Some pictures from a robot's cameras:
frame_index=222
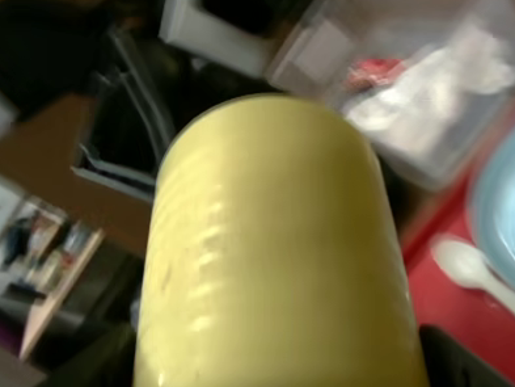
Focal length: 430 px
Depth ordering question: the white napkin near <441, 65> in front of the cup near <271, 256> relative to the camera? No
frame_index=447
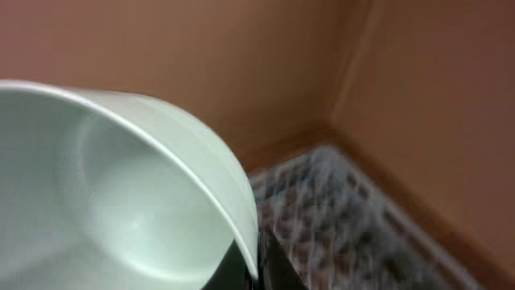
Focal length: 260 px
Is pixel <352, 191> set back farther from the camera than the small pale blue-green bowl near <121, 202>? Yes
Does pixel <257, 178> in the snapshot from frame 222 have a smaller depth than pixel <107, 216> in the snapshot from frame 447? Yes
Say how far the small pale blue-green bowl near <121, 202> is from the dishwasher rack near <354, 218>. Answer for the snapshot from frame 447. 46.0 cm
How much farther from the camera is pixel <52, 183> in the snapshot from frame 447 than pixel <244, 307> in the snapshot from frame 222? 3.1 cm
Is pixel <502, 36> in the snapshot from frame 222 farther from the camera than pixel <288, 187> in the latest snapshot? No
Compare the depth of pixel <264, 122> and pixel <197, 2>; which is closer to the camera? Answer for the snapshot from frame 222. Pixel <264, 122>
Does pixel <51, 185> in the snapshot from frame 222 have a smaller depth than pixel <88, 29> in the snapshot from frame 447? No
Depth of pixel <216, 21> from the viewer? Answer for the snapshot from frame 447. 38.5 cm
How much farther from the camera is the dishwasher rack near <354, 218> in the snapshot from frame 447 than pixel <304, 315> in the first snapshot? 41.6 cm
